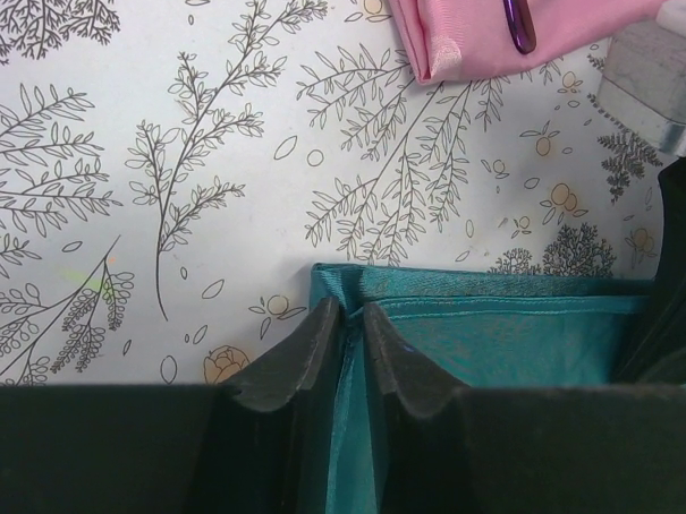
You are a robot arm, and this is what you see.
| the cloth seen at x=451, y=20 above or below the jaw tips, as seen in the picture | Above |
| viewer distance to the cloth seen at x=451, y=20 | 157 mm |
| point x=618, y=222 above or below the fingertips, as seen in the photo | Above |
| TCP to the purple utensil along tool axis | 114 mm |
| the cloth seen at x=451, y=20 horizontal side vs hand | Right |
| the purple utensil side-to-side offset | Right: 70 mm |
